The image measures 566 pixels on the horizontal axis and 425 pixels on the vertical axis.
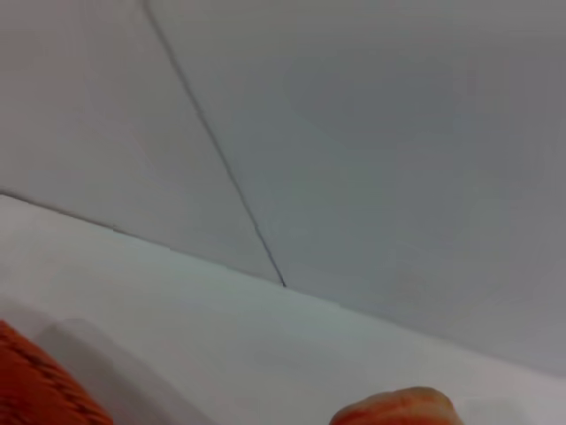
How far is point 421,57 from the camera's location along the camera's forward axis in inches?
7.39

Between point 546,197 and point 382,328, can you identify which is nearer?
point 546,197

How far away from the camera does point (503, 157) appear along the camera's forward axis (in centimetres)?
20.7

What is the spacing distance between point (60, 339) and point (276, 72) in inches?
12.71

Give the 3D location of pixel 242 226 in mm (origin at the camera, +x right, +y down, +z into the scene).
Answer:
(-32, 9, 370)

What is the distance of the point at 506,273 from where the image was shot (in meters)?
0.268

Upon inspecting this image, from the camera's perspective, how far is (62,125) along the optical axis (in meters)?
0.384

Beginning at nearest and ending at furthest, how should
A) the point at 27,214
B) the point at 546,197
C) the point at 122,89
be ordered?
the point at 546,197 → the point at 122,89 → the point at 27,214

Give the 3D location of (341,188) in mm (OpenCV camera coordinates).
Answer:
(27, -13, 277)

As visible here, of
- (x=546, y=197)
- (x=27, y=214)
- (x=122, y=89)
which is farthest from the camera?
(x=27, y=214)

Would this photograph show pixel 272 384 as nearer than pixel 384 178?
No

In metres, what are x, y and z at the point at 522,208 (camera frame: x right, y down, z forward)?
(0.097, -0.002, 0.225)

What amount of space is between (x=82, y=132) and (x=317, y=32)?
0.764 ft

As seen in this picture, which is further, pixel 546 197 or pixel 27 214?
pixel 27 214

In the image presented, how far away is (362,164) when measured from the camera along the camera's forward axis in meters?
0.253

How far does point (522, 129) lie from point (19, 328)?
1.414 feet

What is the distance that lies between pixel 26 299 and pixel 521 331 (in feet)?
1.330

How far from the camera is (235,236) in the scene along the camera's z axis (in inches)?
15.33

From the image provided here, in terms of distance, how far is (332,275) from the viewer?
363 millimetres

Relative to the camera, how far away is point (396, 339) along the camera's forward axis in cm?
37.1

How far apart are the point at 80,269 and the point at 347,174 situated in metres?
0.321

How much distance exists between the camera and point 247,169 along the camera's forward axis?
12.12 inches

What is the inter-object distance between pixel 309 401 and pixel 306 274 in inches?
3.34
